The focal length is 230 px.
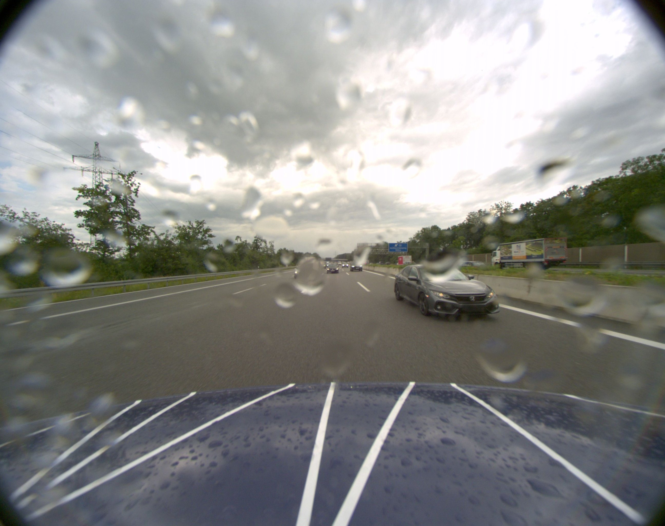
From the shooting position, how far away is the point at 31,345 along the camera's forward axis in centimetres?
534

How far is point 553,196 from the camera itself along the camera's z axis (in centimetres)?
5477

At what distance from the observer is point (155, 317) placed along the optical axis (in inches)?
313

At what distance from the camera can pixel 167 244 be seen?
27.6 meters

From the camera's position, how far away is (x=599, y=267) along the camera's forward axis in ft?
92.1

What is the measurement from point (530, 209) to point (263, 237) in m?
71.7

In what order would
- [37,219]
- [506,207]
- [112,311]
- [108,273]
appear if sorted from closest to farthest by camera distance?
1. [112,311]
2. [108,273]
3. [37,219]
4. [506,207]

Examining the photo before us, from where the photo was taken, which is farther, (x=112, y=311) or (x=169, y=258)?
(x=169, y=258)

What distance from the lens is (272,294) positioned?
42.6 feet

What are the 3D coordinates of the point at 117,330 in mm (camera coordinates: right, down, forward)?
(-5826, 1753, 6283)

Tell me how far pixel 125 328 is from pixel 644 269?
139 feet

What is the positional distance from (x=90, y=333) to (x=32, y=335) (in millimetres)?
1446

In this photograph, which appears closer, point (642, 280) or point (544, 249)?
point (642, 280)

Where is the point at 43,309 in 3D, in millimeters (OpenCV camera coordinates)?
(-12600, 1886, 10154)

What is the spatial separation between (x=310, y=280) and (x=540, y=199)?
6805cm

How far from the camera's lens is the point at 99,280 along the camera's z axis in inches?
741

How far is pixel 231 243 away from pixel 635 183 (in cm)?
6098

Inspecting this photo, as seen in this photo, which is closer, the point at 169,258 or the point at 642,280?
the point at 642,280

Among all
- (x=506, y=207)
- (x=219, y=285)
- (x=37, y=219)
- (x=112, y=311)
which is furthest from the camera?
(x=506, y=207)

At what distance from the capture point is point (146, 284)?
2061 cm

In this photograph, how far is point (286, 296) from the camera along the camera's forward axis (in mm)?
11819

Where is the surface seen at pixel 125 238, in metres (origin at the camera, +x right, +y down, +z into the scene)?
(-24.31, -3.14, 27.31)

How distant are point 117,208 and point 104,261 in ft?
28.8
